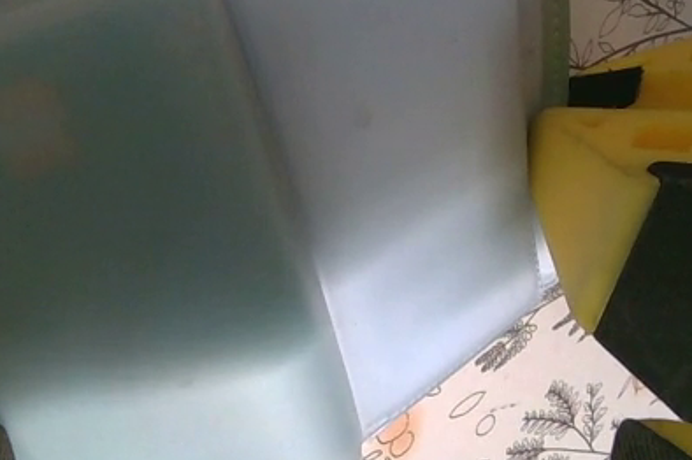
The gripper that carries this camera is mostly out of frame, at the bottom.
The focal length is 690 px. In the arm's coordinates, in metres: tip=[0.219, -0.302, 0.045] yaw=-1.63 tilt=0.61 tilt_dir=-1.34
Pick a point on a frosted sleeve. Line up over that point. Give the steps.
Frosted sleeve: at (83, 309)
Going straight down, the gripper lands at: (239, 387)
Offset right in the image ≈ -0.022 m
Offset up in the image ≈ 0.019 m
Image right, in the arm's axes = (cos(yaw), sin(yaw)) = (cos(-1.63), sin(-1.63)) = (-0.059, -0.998)
Image up, in the arm's axes = (-sin(yaw), cos(yaw)) = (0.998, -0.059)
Move = offset right × image right + offset up × image up = -0.022 × (-0.059, -0.998) + 0.019 × (0.998, -0.059) = (0.020, 0.021) m
Target = tip + move = (0.219, -0.302) + (0.020, 0.021) = (0.239, -0.281) m
Distance to move = √(0.020² + 0.021²) = 0.029 m
Lined up to begin with (within 0.02 m)? 0.029 ≥ 0.02, so no
